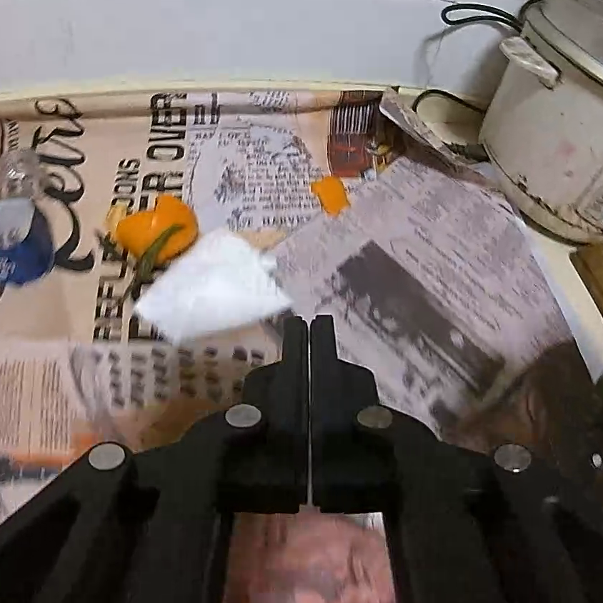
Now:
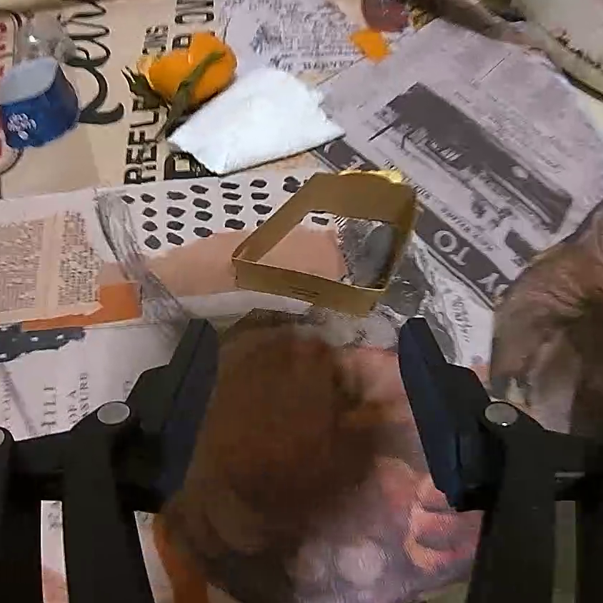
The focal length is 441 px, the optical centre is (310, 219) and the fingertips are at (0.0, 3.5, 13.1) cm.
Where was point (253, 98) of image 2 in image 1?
[209, 270]
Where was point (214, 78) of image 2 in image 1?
[177, 242]
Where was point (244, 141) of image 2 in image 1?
[199, 315]
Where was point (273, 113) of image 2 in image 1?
[227, 286]
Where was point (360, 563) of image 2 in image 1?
out of view
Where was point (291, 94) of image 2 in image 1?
[245, 266]
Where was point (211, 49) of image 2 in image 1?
[173, 219]
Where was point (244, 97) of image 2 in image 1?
[202, 267]
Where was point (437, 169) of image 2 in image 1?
[375, 340]
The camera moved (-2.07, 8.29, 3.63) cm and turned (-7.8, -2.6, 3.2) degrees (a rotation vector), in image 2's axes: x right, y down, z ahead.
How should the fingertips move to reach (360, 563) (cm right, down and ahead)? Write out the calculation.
Match in image 1: out of view, so can't triangulate
Depth by eye ≈ 16.3 cm
Right of the camera ≈ 2.4 cm
Down from the camera ≈ 16.5 cm
Offset = (right, down, depth) - fingertips = (2.4, 16.5, 16.3) - (0.0, 3.5, 13.1) = (2.4, 13.0, 3.2) cm
Between the fingers? no
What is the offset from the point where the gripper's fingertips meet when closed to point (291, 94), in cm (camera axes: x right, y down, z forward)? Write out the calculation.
Match in image 1: (245, 266)
Lens distortion: small
With the camera's turn undone = (245, 266) rotated by (7.8, 2.6, -3.2) degrees = (267, 209)
Disparity in y = 209 - 94 = 115 px
Pixels from centre = 209 - 219 = -10 px
Depth = (focal length * move down - pixels from centre * move ahead) / disparity = (441 * 8.29 - (-10) * 3.63) / 115 = (3655.89 - (-36.3)) / 115 = 3692.19 / 115 = 32.1 cm
Right of the camera ≈ -1.5 cm
Down from the camera ≈ -9.4 cm
Offset = (right, down, depth) - fingertips = (-1.5, -9.4, 32.1) - (0.0, 3.5, 13.1) = (-1.5, -12.9, 19.0) cm
Between the fingers? no
